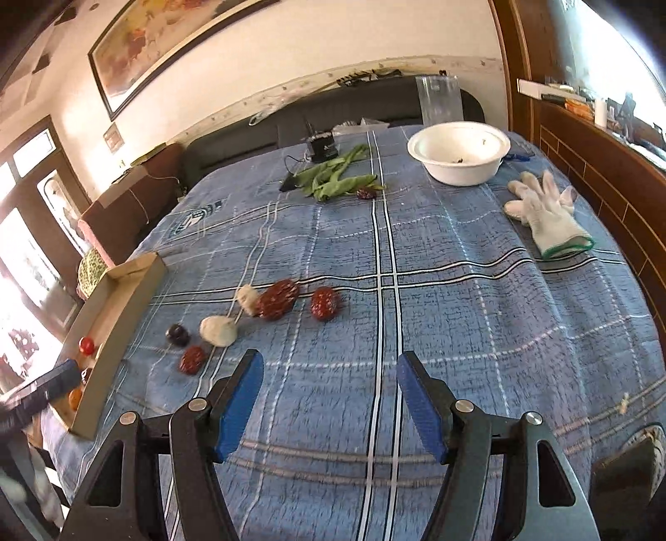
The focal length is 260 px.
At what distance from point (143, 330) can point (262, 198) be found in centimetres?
29.1

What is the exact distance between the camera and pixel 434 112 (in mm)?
347

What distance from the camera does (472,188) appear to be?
279mm

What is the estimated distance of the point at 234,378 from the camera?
0.09 m

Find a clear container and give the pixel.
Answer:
[440,100]

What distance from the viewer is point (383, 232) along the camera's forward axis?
26.5 cm

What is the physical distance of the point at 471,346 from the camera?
6.19 inches

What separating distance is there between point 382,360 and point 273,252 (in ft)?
0.61

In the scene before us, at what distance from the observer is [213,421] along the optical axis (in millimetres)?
66

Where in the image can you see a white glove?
(545,217)

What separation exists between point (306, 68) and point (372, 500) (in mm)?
1687

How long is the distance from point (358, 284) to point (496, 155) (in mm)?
240

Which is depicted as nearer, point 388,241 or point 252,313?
point 252,313

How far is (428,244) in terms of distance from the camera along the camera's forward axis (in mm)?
234

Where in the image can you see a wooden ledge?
[604, 175]

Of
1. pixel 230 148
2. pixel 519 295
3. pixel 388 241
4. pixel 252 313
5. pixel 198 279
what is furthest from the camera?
pixel 230 148

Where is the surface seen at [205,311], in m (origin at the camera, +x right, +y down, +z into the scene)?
(-0.138, 0.027, 0.262)

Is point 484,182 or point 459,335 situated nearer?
point 459,335

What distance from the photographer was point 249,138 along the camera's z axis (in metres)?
1.25

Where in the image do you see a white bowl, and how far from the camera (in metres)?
(459, 152), 0.317 metres

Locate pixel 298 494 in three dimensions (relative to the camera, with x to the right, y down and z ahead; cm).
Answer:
(-1.9, 12.7, 11.8)

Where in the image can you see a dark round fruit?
(177, 334)
